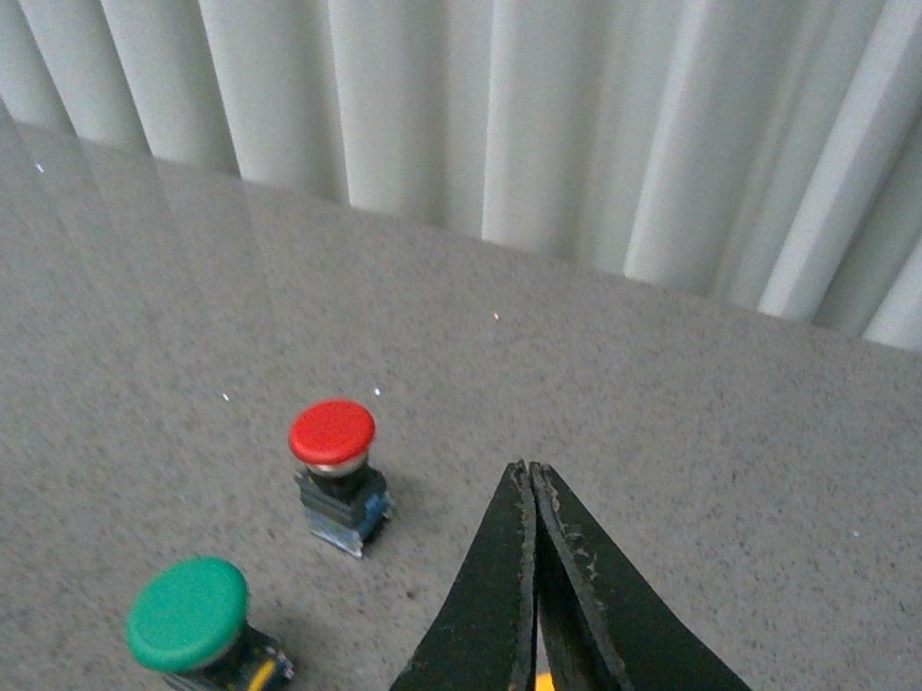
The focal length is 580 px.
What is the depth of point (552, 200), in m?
0.54
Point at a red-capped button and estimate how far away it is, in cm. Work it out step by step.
Location: (334, 431)
Edges: (290, 432), (373, 432)
Size in pixels = 373 - 290 = 83 px
Actual size ~ 3.6 cm
Distance = focal length * actual size / size in pixels = 580 * 3.6 / 83 = 25.2 cm
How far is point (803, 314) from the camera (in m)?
0.47
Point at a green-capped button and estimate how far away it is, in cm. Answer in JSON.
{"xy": [188, 618], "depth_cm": 18.9}
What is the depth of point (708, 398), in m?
0.39
